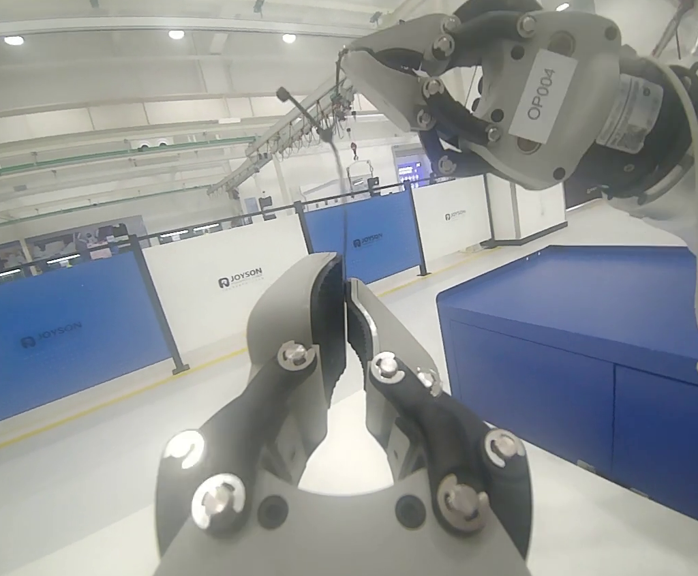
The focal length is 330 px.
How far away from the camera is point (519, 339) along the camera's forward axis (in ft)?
1.649

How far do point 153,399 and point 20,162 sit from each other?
14.142 feet

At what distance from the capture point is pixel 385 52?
148 millimetres

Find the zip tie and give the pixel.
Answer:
(345, 236)

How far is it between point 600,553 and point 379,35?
45.7cm

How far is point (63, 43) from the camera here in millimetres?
3454

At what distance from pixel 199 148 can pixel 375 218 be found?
3.315 meters

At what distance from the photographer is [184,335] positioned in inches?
109.87

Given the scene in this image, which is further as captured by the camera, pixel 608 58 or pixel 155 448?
pixel 155 448

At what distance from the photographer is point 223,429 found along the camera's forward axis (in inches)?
2.76

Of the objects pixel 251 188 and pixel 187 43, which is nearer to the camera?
pixel 187 43

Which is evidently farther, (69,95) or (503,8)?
(69,95)

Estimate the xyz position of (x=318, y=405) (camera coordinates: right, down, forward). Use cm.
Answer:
(-0.9, 3.3, 9.2)

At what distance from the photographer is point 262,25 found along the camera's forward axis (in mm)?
3861

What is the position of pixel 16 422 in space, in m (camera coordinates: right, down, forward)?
(-2.449, 0.989, 2.227)

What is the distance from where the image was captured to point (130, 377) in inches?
108.39

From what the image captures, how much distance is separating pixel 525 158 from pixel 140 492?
1.945 m

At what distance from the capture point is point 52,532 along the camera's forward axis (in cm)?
128.1
